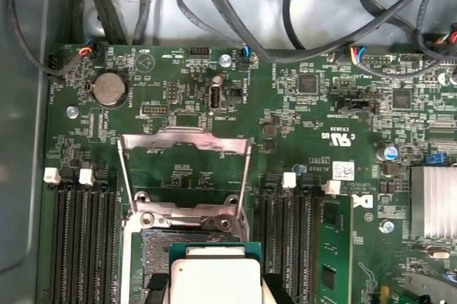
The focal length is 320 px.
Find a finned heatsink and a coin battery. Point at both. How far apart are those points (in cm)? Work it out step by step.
Finned heatsink: at (433, 199), depth ≈ 18.2 cm
Coin battery: at (110, 88), depth ≈ 19.4 cm
Difference across the image ≈ 20.0 cm
Depth difference = 19.4 - 18.2 = 1.2 cm
Distance = √(difference across the image² + depth difference²) = √(20.0² + 1.2²) = 20.0 cm
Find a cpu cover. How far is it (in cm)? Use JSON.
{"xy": [183, 141], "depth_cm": 19.8}
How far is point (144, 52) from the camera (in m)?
0.20
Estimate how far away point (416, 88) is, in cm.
19.6
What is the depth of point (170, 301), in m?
0.15
